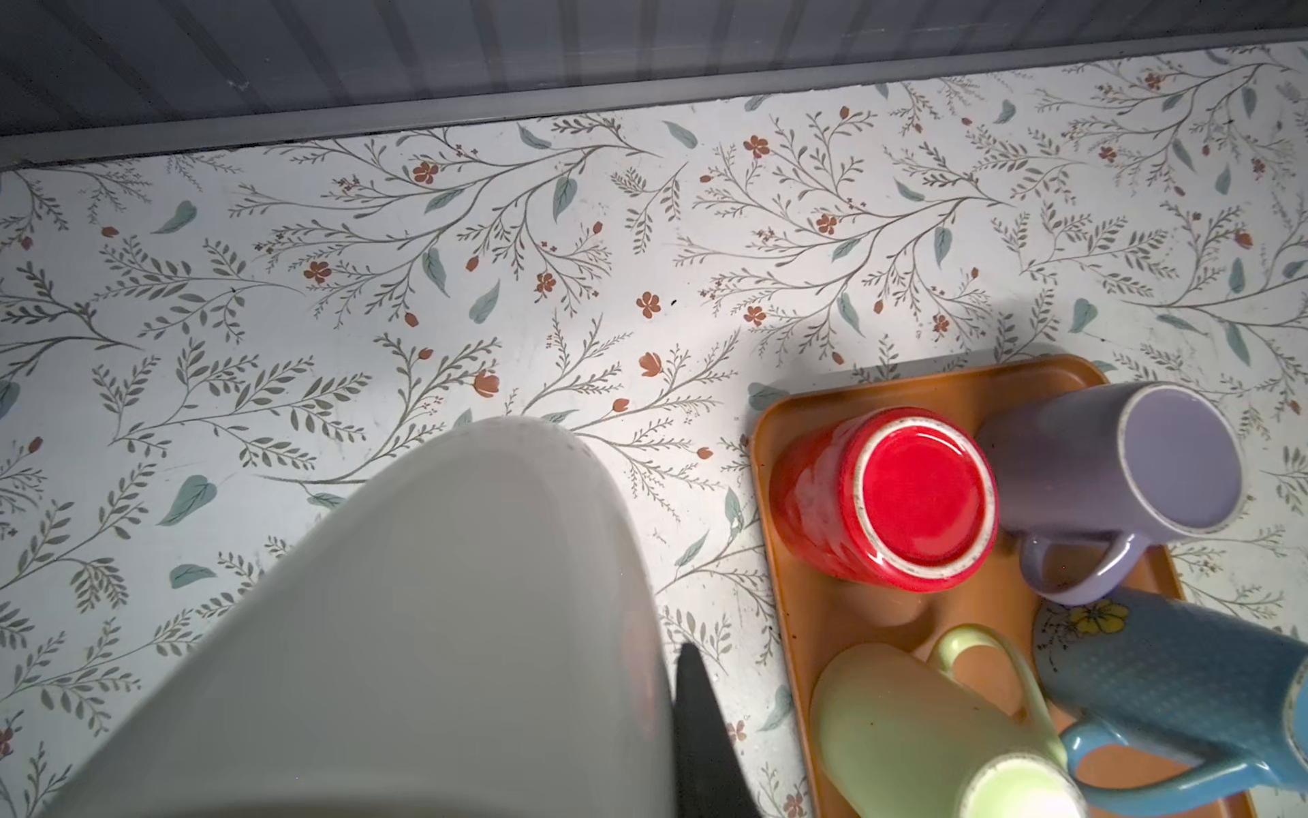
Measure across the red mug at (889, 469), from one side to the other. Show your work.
Actual size ≈ 7.9 cm
Edge pixels: (870, 582), (901, 407)
Size in the image = √((901 - 870)² + (582 - 407)²) = 178 px
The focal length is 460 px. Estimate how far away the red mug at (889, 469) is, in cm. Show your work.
Depth = focal length × actual size / size in the image = 460 × 7.9 / 178 = 20.4 cm
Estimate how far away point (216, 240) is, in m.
0.290
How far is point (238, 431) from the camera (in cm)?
27.1
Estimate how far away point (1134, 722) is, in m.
0.241
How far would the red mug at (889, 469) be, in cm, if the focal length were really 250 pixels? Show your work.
Depth = focal length × actual size / size in the image = 250 × 7.9 / 178 = 11.1 cm
